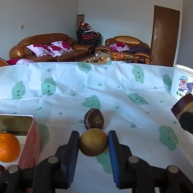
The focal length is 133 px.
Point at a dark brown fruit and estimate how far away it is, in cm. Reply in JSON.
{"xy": [94, 119], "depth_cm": 22.7}
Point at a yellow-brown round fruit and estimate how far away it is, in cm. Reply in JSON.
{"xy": [93, 145], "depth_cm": 10.4}
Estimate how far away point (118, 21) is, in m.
3.68
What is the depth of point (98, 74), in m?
0.38
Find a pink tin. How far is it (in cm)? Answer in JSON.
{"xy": [33, 139], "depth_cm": 16.3}
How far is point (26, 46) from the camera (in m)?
2.16
